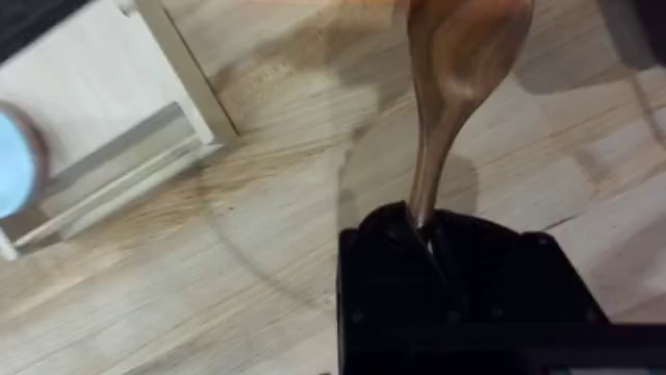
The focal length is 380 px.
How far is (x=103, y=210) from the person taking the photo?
0.31 m

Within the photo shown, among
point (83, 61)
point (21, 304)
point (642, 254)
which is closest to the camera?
point (83, 61)

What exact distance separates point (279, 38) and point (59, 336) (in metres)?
0.33

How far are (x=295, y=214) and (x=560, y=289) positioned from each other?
0.21m

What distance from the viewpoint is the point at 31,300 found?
0.34 meters

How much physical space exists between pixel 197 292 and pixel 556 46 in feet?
1.14

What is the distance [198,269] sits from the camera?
32.8 cm

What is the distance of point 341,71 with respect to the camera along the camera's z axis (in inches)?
11.59

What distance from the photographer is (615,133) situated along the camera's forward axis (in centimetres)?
28.8

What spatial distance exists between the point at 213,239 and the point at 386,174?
155 millimetres

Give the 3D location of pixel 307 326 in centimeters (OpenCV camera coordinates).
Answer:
(-1.9, 11.7, 32.9)

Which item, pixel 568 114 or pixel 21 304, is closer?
pixel 568 114

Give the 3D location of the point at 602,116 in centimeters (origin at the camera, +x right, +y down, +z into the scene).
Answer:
(20.6, -5.7, 28.6)

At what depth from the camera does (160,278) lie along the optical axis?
1.087 feet

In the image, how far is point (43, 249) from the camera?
13.21 inches

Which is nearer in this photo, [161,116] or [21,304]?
[161,116]

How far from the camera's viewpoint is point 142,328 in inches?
13.38

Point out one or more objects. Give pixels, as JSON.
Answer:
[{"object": "brown wooden spoon", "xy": [464, 52]}]
